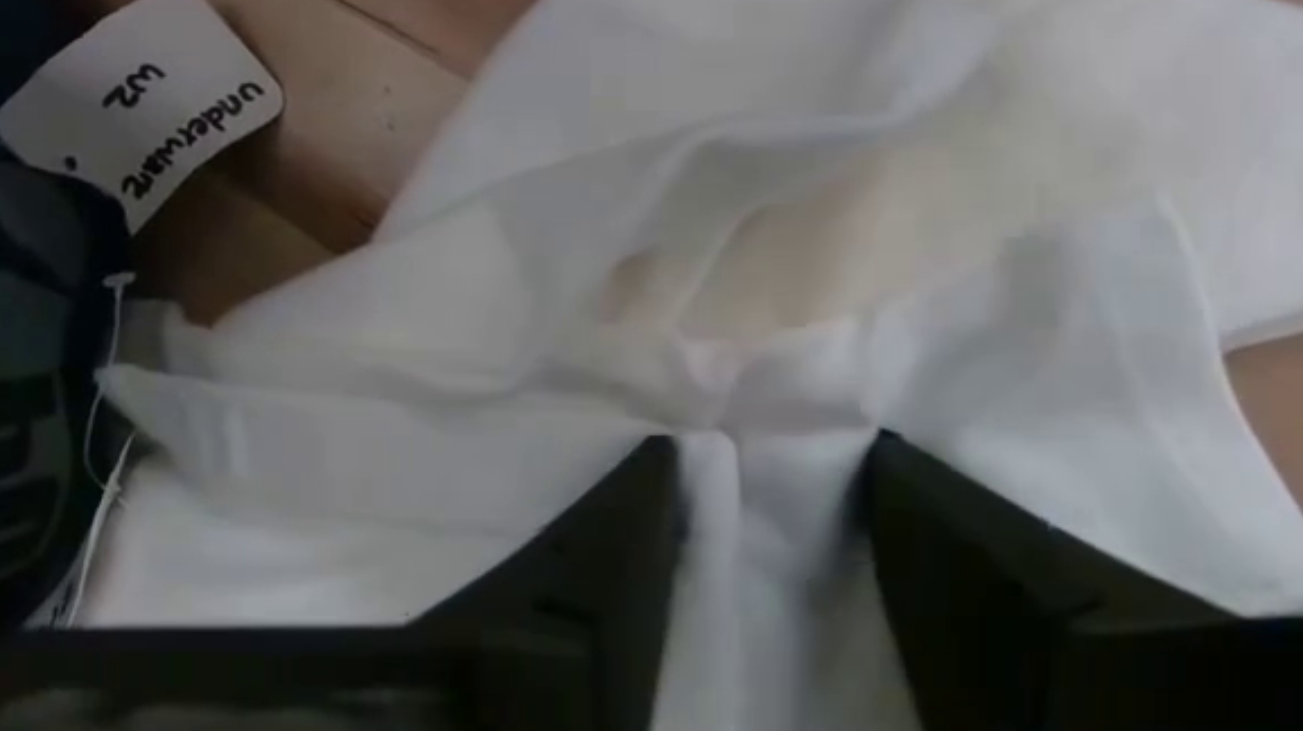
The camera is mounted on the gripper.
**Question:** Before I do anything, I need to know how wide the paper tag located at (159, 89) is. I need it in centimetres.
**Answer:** It measures about 4.4 centimetres.

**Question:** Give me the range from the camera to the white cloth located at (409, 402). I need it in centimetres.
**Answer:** 13.0 centimetres from the camera.

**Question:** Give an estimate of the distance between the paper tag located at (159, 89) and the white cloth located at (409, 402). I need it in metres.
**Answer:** About 0.090 metres.

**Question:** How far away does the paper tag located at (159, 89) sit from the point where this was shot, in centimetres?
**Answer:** It's about 15.0 centimetres away.

